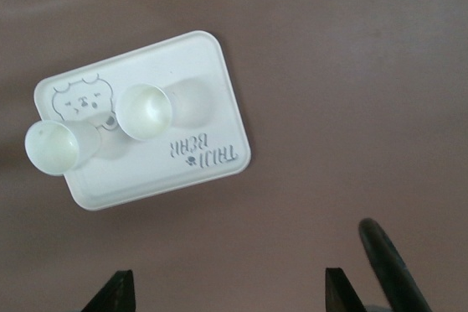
1. In the gripper's camera frame: up or down to point at the cup @ <58, 145>?
A. down
B. up
B
2. In order to align with the cup @ <58, 145>, should the arm translate left or right?
A. left
B. right
A
3. Need depth of the cup @ <58, 145> from the camera.
A. 17.2 inches
B. 33.5 inches
A
